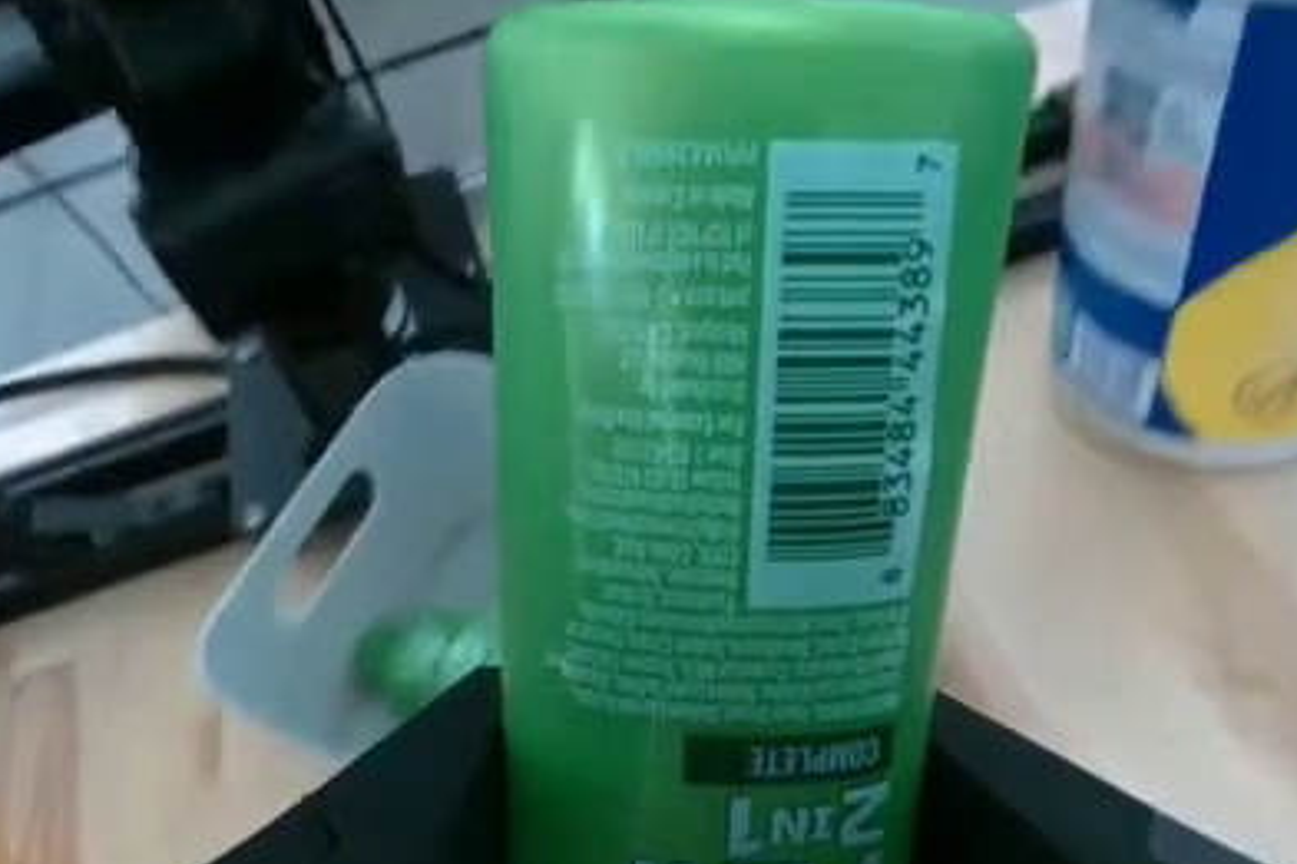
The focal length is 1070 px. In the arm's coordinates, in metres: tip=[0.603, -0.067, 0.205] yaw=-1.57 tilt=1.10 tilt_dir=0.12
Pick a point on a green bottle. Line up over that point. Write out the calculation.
Green bottle: pixel (759, 147)
Where the gripper would land: (697, 718)
Offset right in the image ≈ 0.014 m
Offset up in the image ≈ 0.006 m
Image right, in the arm's axes = (cos(yaw), sin(yaw)) = (cos(-1.57), sin(-1.57)) = (0.001, -1.000)
Image up, in the arm's axes = (-sin(yaw), cos(yaw)) = (1.000, 0.001)
Move = offset right · image right + offset up · image up = 0.014 · (0.001, -1.000) + 0.006 · (1.000, 0.001) = (0.006, -0.014) m
Target = tip + move = (0.603, -0.067) + (0.006, -0.014) = (0.609, -0.081) m
Distance to move = √(0.006² + (-0.014)²) = 0.015 m
Lined up to begin with (within 0.02 m)? 0.015 < 0.02, so yes
